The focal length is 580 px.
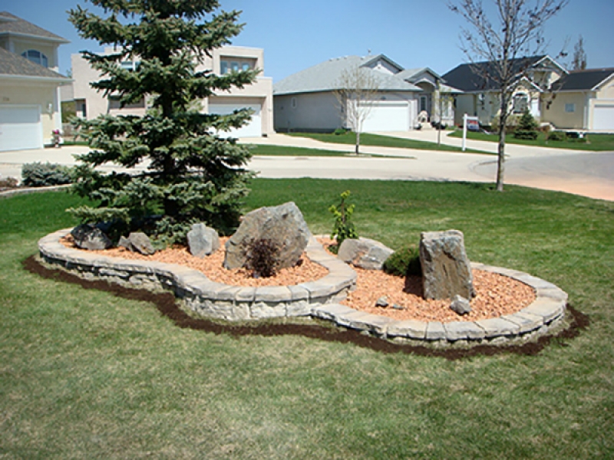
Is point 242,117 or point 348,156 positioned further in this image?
point 348,156

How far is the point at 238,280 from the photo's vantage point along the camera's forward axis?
661 centimetres

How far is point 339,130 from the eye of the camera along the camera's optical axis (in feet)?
132

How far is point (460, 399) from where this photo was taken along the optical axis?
14.8 ft

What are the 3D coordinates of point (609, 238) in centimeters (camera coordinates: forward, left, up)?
(980, -512, -14)

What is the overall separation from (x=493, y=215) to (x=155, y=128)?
7189mm

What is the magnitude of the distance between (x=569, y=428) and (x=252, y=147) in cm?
555

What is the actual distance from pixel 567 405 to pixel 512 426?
1.97 feet

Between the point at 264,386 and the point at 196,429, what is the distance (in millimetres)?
783

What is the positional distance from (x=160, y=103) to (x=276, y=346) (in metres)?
4.64

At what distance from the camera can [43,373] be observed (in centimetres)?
495

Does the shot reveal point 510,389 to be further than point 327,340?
No

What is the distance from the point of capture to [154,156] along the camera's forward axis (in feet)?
27.3

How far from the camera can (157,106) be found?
8.84m

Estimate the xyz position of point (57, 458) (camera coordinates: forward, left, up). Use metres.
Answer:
(3.76, 1.63, -1.49)

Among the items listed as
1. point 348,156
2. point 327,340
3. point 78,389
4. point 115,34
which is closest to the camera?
point 78,389

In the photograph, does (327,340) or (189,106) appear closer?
(327,340)

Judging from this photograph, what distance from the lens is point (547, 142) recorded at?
119 ft

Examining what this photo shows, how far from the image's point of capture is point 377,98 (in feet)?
138

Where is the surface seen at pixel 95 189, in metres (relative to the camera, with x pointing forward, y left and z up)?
(7.96, 2.92, 0.56)

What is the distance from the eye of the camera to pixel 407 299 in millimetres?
6473

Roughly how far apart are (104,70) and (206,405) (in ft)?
17.0

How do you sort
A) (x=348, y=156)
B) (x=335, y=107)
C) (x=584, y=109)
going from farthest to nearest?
(x=584, y=109), (x=335, y=107), (x=348, y=156)
